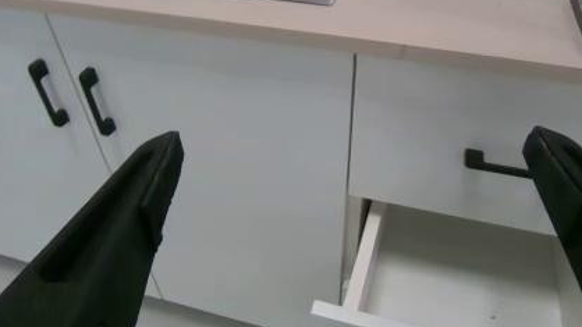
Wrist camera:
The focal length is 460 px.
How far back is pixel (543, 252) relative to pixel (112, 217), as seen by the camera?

639 mm.

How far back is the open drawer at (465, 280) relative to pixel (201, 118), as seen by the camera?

102 mm.

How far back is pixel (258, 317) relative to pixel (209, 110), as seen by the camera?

300 mm.

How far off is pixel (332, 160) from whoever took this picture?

586 mm.

